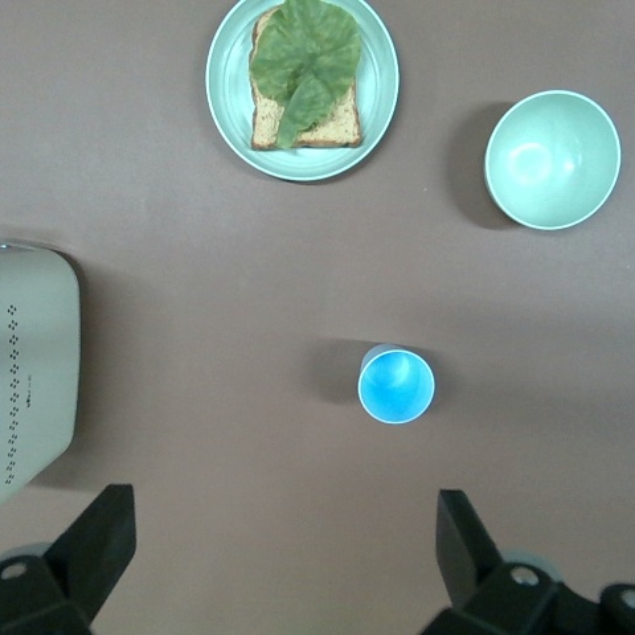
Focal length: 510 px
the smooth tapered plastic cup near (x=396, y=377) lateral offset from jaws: 3.8 inches right
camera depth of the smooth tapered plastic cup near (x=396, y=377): 22.9 inches
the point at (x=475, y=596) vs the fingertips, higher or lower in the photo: lower
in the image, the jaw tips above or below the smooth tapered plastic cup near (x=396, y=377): below
